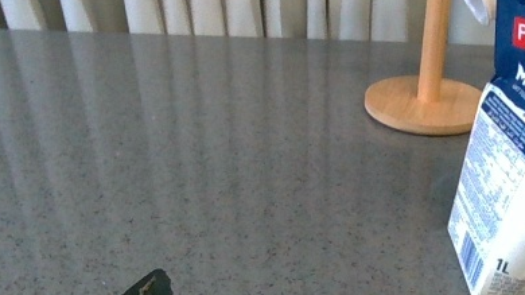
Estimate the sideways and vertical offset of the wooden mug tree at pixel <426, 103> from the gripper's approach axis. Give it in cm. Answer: The gripper should go 7.5 cm to the right and 14.3 cm down.
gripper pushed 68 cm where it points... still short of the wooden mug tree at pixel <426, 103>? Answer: No
